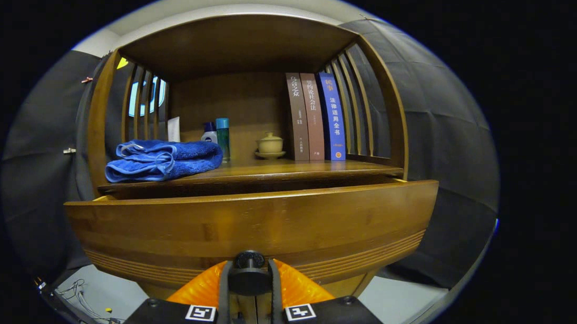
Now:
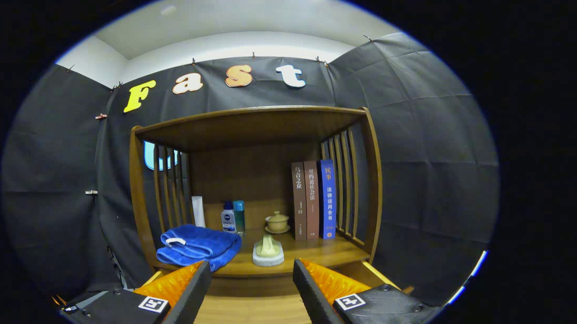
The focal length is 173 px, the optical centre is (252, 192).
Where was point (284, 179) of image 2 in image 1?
[278, 102]
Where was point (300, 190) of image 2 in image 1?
[297, 98]
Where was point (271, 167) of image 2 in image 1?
[261, 91]
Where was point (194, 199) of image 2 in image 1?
[170, 122]
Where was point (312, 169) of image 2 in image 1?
[310, 80]
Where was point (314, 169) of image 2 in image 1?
[313, 80]
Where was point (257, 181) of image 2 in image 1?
[246, 105]
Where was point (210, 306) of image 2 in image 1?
hidden
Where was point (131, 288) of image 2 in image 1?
hidden
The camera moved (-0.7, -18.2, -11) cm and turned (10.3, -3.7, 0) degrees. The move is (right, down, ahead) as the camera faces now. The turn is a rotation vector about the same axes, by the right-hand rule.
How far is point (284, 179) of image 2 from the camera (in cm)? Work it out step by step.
Same point in image 1: (278, 102)
Lens distortion: too large to triangulate
Depth by eye ≈ 64.8 cm
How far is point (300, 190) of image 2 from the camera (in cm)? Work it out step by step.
Same point in image 1: (297, 98)
Lens distortion: too large to triangulate
Depth by eye ≈ 48.7 cm
